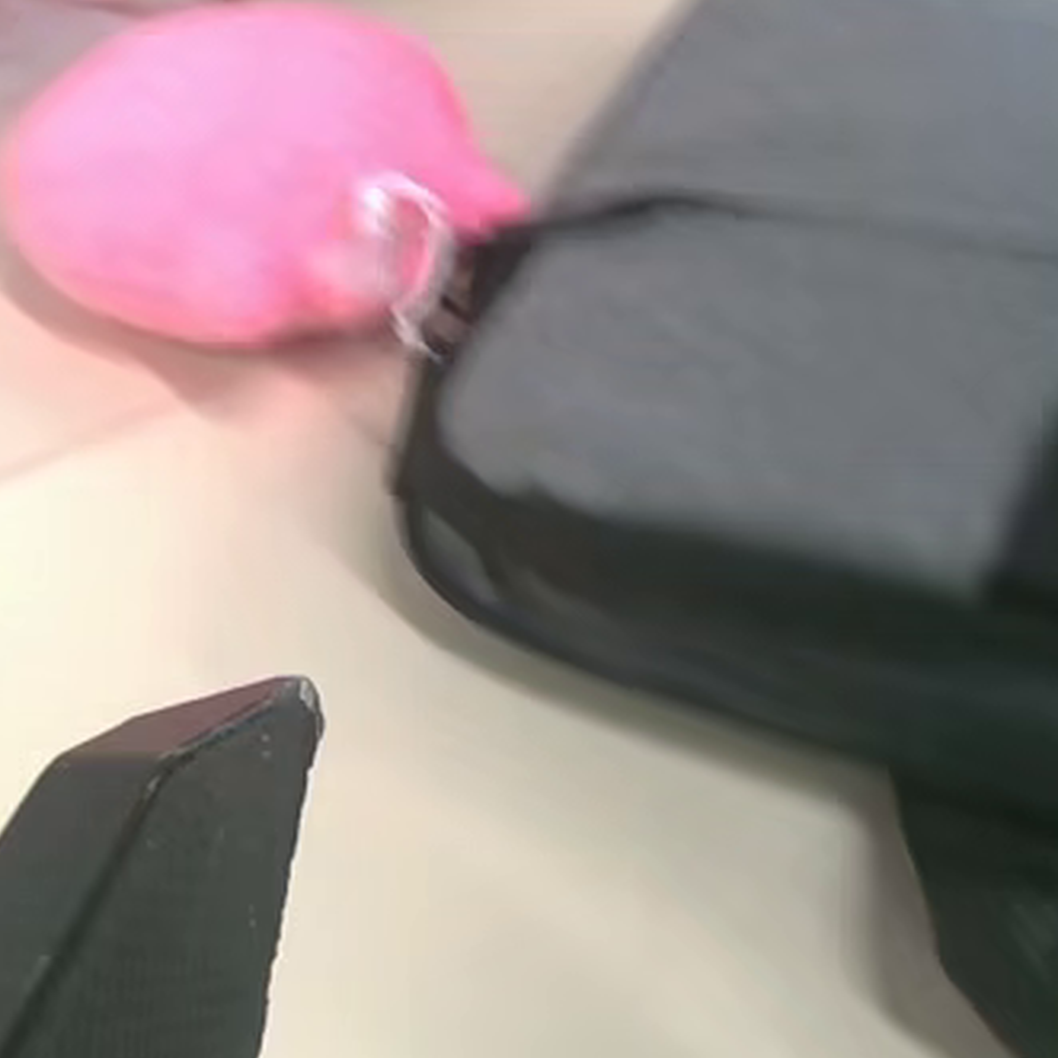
Could you tell me the width of the pink plush toy, in millimetres? Answer in a sentence. In reality, the pink plush toy is 95 mm wide.
